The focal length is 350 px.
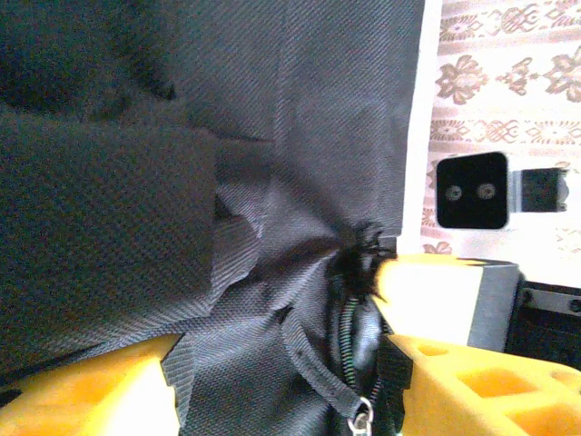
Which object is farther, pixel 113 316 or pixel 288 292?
pixel 288 292

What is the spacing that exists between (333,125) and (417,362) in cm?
7.3

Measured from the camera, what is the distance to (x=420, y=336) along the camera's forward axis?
0.085 meters

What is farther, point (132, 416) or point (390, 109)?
point (390, 109)

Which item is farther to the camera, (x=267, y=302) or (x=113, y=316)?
(x=267, y=302)

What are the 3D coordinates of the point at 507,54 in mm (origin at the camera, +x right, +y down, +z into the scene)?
(286, -218, 467)

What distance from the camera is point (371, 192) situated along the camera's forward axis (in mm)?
121

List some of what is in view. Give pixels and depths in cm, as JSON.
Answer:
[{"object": "zipper", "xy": [349, 339], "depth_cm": 12.8}]

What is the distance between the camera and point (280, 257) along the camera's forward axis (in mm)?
114

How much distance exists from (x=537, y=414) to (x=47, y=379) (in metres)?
0.088

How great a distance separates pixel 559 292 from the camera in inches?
6.38

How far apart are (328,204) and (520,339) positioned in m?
0.117

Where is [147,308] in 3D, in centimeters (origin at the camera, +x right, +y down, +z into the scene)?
(-2.7, 1.7, 6.5)

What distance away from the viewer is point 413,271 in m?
0.129

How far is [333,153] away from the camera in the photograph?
0.378ft

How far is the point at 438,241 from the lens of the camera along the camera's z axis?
1.902 feet

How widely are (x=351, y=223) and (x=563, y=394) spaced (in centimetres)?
7.2

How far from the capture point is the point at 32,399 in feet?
0.204
